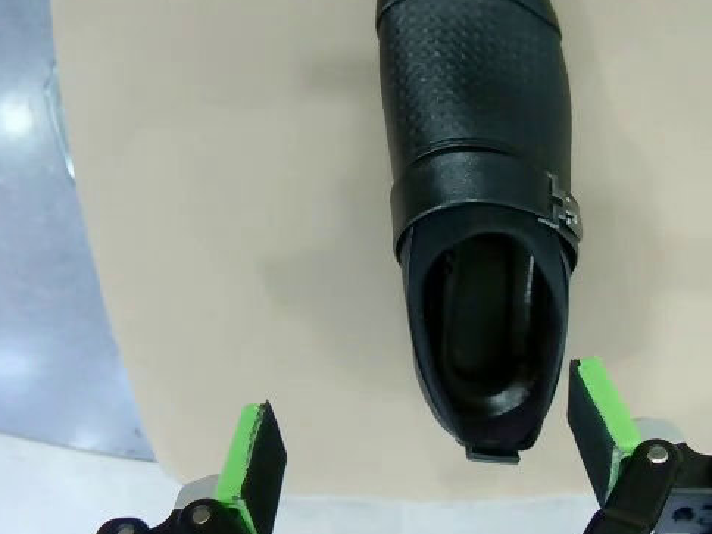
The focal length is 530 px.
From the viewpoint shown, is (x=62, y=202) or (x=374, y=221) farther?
(x=62, y=202)

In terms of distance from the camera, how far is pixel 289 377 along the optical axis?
328 millimetres

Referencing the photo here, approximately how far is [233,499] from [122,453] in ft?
6.046

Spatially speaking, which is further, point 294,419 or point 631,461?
point 294,419

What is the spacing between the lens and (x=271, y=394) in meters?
0.336

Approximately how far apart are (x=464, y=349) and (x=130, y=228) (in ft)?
0.690

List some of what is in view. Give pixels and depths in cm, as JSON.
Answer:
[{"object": "shoe", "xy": [484, 162], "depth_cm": 19.4}]

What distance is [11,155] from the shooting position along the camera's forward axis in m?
1.286

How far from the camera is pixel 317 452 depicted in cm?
34.9

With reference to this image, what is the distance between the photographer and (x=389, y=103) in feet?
0.735

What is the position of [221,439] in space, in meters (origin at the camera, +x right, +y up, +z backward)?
(-0.096, -0.123, -0.357)

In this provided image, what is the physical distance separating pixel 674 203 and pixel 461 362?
14.7 cm

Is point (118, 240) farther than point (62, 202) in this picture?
No

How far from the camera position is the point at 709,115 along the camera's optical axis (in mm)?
234

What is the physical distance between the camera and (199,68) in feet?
0.875

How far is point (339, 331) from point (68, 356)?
5.066 ft

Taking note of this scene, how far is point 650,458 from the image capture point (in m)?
0.086

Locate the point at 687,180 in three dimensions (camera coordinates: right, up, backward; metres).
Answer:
(0.181, 0.048, -0.249)
